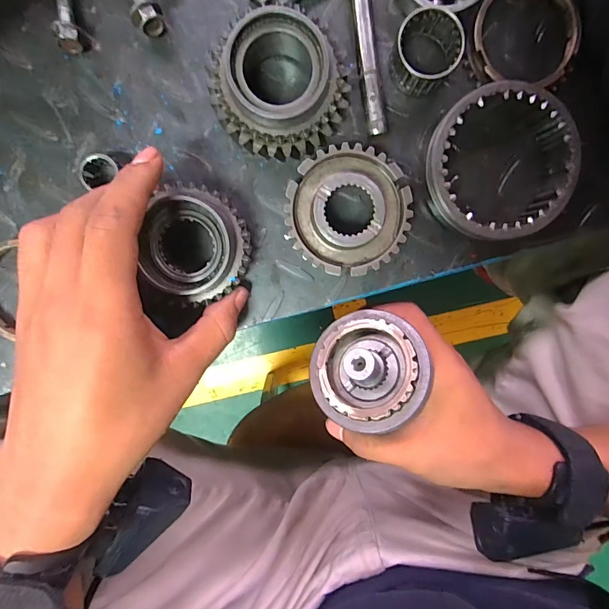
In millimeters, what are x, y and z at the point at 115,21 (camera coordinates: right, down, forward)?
(-104, -156, 220)

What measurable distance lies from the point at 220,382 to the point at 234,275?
0.816m

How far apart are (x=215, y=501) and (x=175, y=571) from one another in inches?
2.33

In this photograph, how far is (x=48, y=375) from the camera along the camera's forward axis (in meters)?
0.162

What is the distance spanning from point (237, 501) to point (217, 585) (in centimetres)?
6.5

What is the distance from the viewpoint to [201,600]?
1.036 feet

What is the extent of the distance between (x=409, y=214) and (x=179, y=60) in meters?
0.155

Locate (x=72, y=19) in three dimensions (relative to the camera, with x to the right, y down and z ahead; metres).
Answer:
(-0.123, -0.151, 0.212)

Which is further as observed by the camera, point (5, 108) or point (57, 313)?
point (5, 108)

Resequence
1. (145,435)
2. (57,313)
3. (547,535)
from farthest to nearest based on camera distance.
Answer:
(547,535), (145,435), (57,313)

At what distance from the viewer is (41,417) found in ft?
0.543

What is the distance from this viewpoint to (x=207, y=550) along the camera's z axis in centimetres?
33.2

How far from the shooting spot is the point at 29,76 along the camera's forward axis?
0.726 ft

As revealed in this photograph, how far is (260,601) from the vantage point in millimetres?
351

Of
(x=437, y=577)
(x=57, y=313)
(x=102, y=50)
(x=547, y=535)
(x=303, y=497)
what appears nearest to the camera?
(x=57, y=313)

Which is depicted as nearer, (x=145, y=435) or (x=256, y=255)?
(x=145, y=435)

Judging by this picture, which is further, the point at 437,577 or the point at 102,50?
the point at 437,577

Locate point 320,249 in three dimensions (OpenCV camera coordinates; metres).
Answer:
(0.010, -0.031, 0.220)

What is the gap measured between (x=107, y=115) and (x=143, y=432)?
0.175 m

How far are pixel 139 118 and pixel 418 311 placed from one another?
0.649 feet

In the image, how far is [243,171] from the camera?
22.8 cm

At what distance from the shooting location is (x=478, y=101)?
0.202 meters

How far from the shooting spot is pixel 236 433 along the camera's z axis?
535 millimetres
